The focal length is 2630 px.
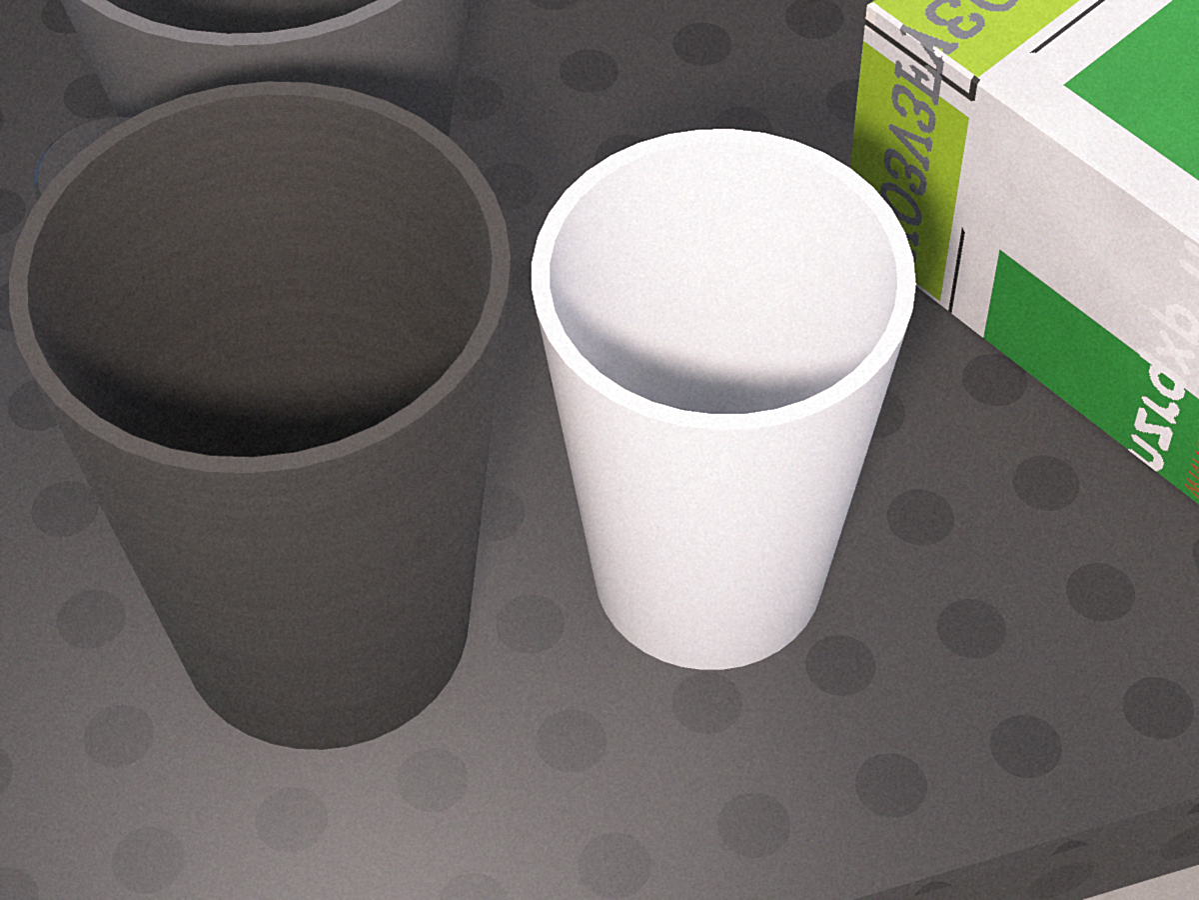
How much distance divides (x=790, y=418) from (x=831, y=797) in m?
0.098

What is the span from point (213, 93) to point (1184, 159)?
18.2 cm

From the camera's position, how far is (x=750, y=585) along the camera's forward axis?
0.485 meters

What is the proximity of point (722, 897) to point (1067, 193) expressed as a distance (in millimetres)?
150

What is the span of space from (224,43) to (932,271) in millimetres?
161

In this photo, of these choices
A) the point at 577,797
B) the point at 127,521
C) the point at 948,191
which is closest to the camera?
the point at 127,521

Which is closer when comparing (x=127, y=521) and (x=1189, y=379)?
(x=127, y=521)

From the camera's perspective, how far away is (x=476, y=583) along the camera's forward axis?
20.78 inches

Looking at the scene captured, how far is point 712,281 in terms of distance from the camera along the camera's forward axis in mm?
494

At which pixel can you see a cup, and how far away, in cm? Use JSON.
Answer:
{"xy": [718, 328], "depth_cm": 50.4}

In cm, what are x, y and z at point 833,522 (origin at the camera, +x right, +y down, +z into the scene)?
(4.3, 1.3, 48.4)

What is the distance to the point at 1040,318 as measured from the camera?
1.772 ft

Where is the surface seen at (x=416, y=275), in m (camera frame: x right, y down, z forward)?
(-0.033, -0.031, 0.474)

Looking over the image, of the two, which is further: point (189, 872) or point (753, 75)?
point (753, 75)

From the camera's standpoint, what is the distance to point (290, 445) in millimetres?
520

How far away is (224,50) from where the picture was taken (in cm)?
49.5

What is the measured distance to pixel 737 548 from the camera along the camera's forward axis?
0.470m

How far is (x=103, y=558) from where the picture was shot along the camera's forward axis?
0.532 meters
